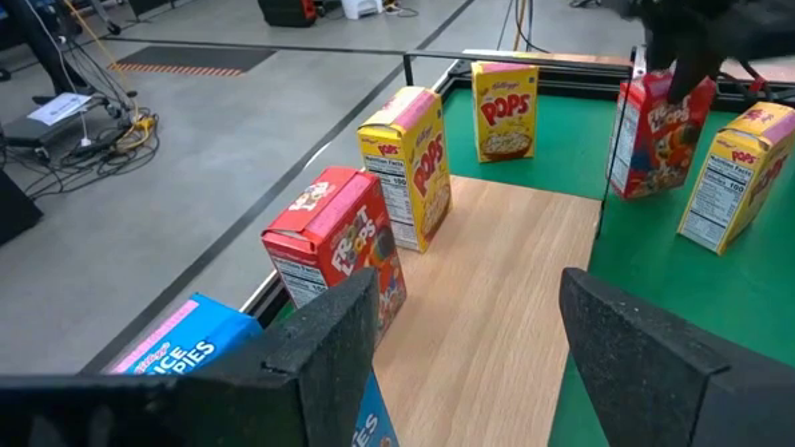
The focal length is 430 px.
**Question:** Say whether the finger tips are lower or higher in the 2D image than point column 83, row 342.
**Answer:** Higher

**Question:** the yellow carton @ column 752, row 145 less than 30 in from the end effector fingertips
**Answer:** Yes

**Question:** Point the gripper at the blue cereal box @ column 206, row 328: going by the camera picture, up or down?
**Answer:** Down

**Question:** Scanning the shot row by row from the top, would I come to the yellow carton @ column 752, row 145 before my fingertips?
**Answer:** Yes

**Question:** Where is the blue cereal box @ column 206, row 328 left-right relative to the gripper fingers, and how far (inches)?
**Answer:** Left 4.5 in

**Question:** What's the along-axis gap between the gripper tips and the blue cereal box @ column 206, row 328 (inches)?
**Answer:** 2.8 in

